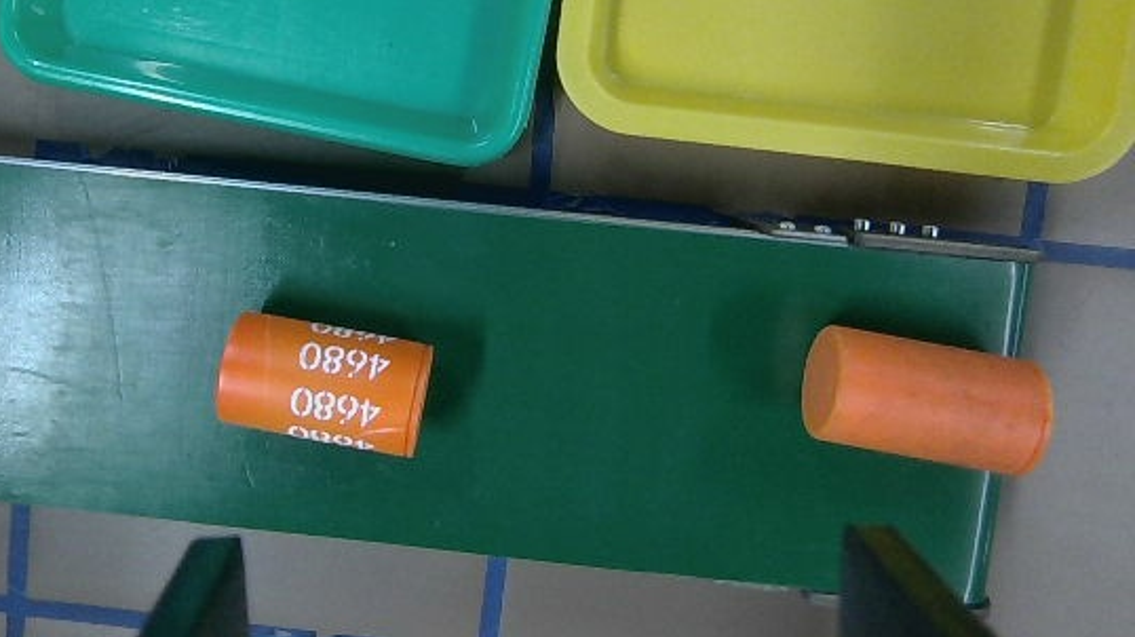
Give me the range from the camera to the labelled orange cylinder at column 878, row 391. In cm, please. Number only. 38.8
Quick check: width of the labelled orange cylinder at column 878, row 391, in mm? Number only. 45
